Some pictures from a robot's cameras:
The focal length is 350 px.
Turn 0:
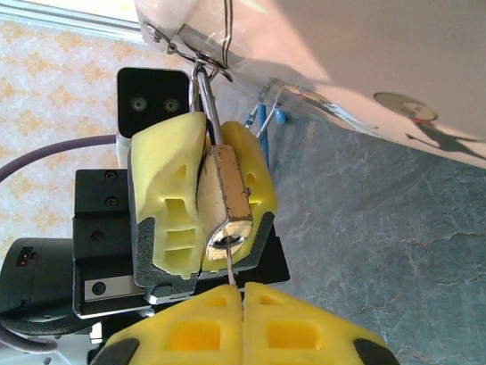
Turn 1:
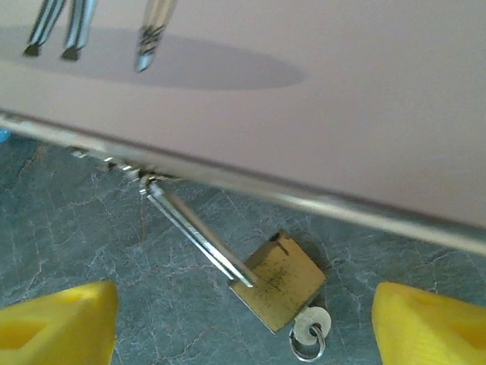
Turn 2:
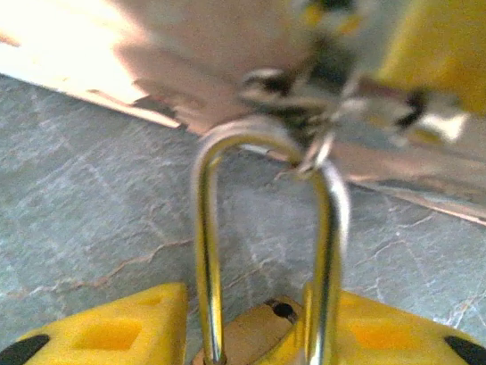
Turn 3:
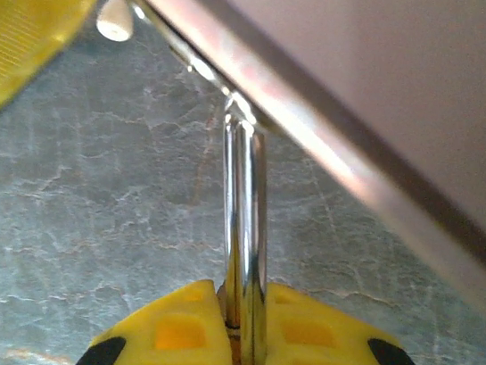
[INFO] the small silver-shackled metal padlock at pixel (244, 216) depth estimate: 2.8 inches
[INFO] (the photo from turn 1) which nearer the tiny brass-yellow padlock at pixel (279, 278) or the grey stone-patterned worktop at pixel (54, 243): the tiny brass-yellow padlock
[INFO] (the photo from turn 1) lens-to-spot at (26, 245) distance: 8.6 inches
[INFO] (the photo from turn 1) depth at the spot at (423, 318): 2.8 inches
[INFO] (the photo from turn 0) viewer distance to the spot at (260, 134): 13.9 inches
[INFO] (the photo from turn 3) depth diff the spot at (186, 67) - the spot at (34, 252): -1.8 inches
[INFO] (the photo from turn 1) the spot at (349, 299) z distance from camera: 5.4 inches
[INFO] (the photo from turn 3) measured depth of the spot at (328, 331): 2.7 inches
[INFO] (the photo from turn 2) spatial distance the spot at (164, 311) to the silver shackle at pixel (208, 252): 0.8 inches
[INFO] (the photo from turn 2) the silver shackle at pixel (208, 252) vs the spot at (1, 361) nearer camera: the spot at (1, 361)
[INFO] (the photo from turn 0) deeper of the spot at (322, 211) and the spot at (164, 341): the spot at (322, 211)
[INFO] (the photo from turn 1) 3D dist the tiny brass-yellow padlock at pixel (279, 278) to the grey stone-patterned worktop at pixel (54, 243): 5.8 inches
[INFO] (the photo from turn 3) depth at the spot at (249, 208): 2.7 inches
